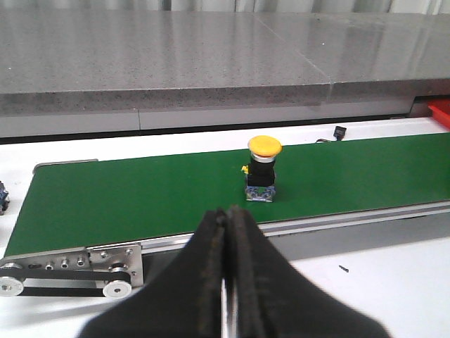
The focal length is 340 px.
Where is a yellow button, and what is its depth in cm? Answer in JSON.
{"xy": [264, 146], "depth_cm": 38.5}
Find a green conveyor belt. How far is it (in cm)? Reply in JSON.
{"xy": [80, 204], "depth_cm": 39.5}
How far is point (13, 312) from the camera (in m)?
0.35
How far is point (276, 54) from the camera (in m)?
0.80
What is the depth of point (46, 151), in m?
0.59
